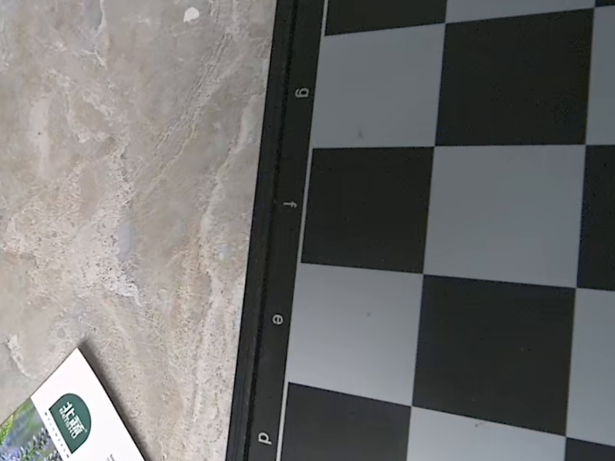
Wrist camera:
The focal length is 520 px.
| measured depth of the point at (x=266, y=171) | 8.1 in |
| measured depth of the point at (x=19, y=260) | 10.5 in |
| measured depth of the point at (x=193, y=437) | 9.2 in |
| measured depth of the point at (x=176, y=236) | 9.8 in |
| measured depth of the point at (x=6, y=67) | 11.4 in |
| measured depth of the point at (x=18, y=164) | 10.9 in |
